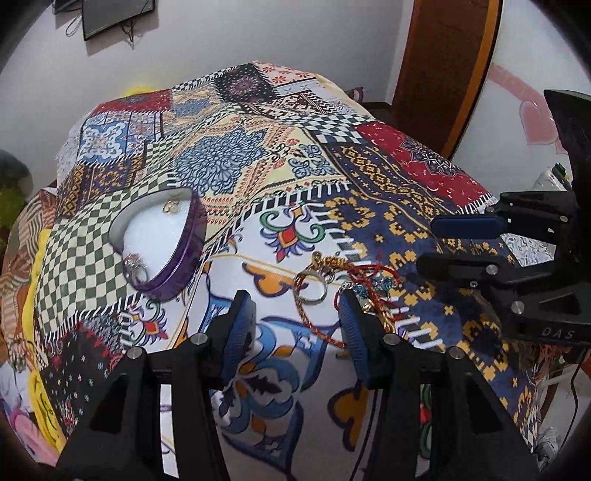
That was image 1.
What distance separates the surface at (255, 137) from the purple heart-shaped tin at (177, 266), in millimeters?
188
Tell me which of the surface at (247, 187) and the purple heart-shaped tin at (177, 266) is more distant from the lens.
surface at (247, 187)
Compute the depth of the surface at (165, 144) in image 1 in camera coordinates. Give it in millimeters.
361
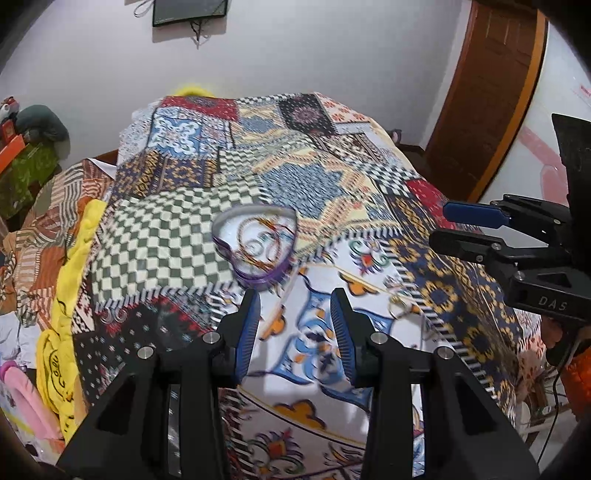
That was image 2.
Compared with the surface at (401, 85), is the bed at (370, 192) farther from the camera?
No
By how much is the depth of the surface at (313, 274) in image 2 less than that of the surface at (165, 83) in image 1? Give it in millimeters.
660
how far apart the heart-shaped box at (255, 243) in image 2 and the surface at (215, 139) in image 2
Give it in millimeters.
358
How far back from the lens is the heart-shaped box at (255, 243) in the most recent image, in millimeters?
246
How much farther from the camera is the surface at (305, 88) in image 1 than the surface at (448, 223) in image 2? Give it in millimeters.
203
